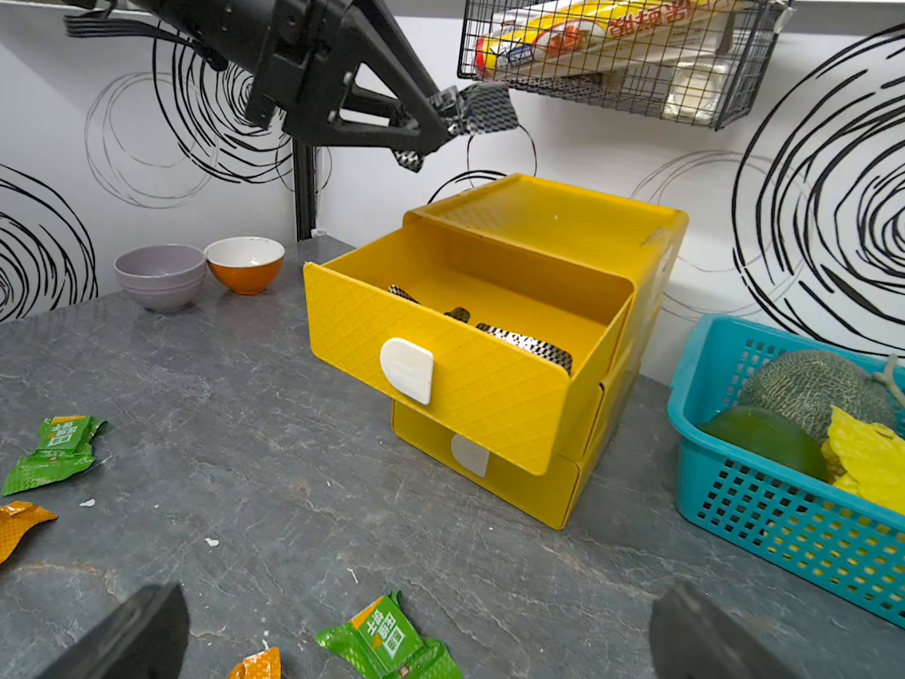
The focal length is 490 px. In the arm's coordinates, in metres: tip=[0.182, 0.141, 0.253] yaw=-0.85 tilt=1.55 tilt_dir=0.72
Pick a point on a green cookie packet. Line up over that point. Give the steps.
Green cookie packet: at (409, 669)
Spot straight below the gripper: below the image
Error right in the image ≈ 0.005 m
Error up in the image ≈ 0.122 m
Image right, in the arm's axes = (cos(yaw), sin(yaw)) = (cos(-0.85), sin(-0.85)) = (0.660, -0.751)
Image up, in the arm's axes = (-sin(yaw), cos(yaw)) = (0.751, 0.660)
Move = error right × image right + error up × image up = 0.005 × (0.660, -0.751) + 0.122 × (0.751, 0.660) = (0.095, 0.077) m
Goal = tip + move = (0.182, 0.141) + (0.095, 0.077) = (0.277, 0.218) m
Length of the move = √(0.095² + 0.077²) = 0.122 m
Already lined up (within 0.02 m)? 0.122 ≥ 0.02, so no
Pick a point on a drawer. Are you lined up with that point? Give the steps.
Drawer: at (501, 398)
Spot straight below the gripper: below the image
Error right in the image ≈ 0.046 m
Error up in the image ≈ 0.158 m
Image right, in the arm's axes = (cos(yaw), sin(yaw)) = (cos(-0.85), sin(-0.85)) = (0.660, -0.751)
Image up, in the arm's axes = (-sin(yaw), cos(yaw)) = (0.751, 0.660)
Move = error right × image right + error up × image up = 0.046 × (0.660, -0.751) + 0.158 × (0.751, 0.660) = (0.149, 0.070) m
Goal = tip + move = (0.182, 0.141) + (0.149, 0.070) = (0.331, 0.211) m
Length of the move = √(0.149² + 0.070²) = 0.165 m
Lined up (within 0.02 m)? 0.165 ≥ 0.02, so no
